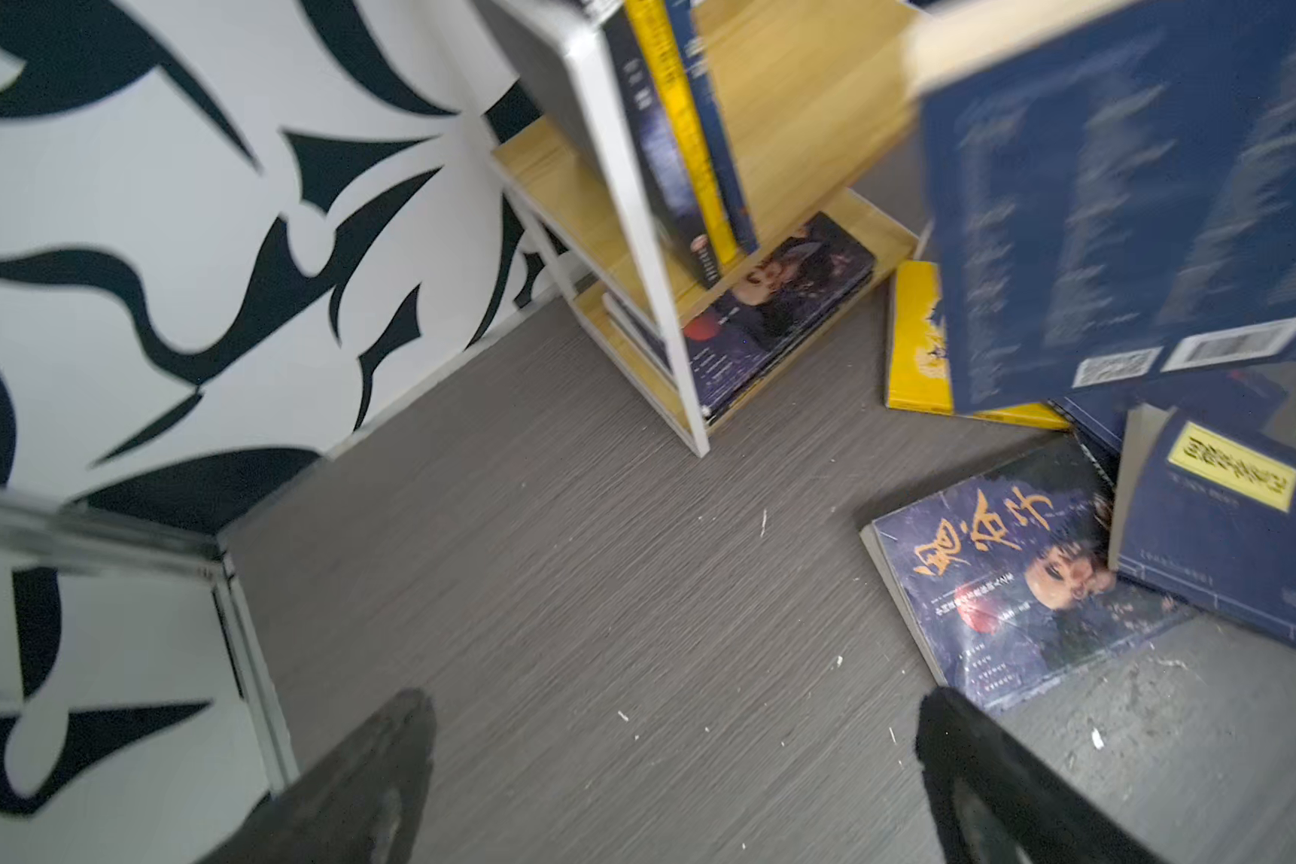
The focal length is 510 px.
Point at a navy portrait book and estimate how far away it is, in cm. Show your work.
Location: (1010, 578)
Opposite edges: (910, 629), (1104, 534)
Apparent size = sqrt((1104 - 910)^2 + (629 - 534)^2) = 216 px
Physical size ≈ 17.2 cm
Distance = focal length * physical size / apparent size = 510 * 17.2 / 216 = 40.6 cm
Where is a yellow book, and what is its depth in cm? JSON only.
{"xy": [916, 345], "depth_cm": 47.2}
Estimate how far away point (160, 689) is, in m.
0.440
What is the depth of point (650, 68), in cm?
17.7
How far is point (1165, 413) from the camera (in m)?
0.400
